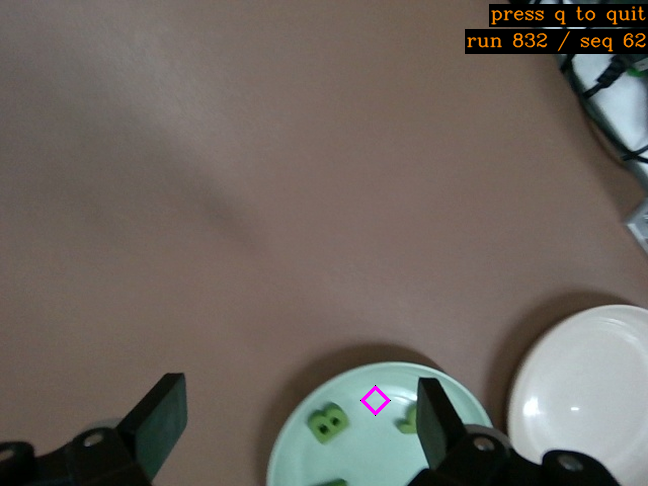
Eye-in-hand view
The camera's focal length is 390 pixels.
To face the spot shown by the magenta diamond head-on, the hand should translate 2.0 inches to the right and 3.4 inches down.
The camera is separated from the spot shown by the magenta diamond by 13.4 inches.
